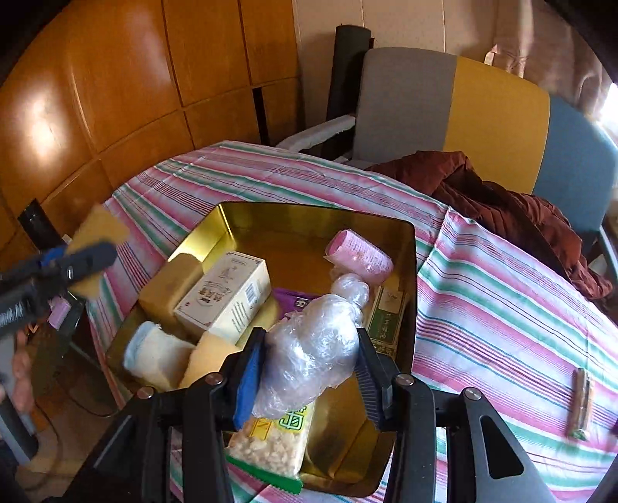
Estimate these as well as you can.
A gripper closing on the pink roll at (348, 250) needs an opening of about 1.3 inches.
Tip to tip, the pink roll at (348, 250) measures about 2.6 inches.
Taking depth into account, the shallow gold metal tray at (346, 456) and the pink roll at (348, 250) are 7.5 inches apart.
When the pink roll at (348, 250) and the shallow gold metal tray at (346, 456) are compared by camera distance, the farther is the pink roll.
